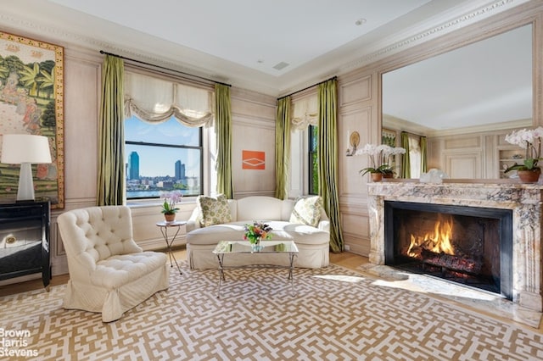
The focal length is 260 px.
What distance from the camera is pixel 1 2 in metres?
2.90

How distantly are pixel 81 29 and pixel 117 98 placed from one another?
916 mm

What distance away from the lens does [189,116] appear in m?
4.56

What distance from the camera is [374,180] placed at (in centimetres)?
384

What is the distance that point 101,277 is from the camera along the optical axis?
2.34 meters

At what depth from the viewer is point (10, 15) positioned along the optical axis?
3.03 metres

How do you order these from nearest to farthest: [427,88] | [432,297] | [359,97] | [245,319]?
[245,319]
[432,297]
[427,88]
[359,97]

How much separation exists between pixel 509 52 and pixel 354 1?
173 cm

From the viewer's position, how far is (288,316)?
239 cm

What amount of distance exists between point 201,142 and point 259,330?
12.1 feet

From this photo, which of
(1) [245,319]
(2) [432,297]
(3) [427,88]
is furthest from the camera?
(3) [427,88]

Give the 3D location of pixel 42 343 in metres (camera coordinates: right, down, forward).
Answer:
(-1.77, 1.26, 2.01)

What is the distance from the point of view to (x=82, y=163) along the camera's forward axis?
3.57 m

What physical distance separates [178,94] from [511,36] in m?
4.44

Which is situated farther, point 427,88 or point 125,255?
point 427,88

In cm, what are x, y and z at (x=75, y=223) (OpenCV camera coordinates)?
(-193, 42, 255)

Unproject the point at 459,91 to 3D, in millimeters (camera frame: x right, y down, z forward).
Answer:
(2225, -1060, 3074)

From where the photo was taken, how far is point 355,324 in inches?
89.1

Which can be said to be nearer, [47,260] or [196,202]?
[47,260]

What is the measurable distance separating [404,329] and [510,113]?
8.18 feet

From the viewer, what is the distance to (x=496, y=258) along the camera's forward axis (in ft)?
9.53

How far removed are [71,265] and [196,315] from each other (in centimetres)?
131

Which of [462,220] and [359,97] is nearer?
[462,220]
